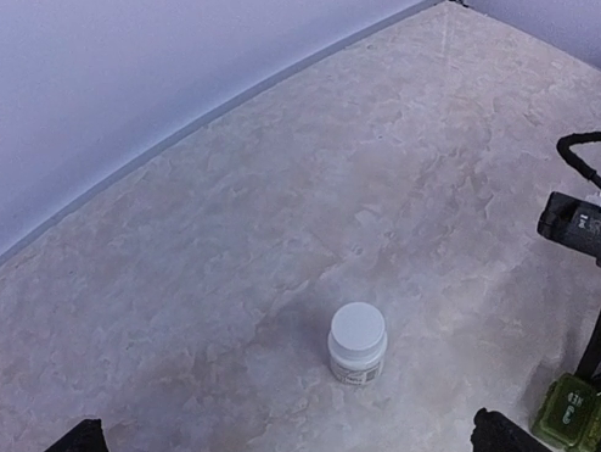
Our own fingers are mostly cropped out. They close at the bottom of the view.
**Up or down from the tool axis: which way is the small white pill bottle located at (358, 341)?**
down

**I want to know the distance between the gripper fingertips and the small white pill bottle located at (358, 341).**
0.13 meters

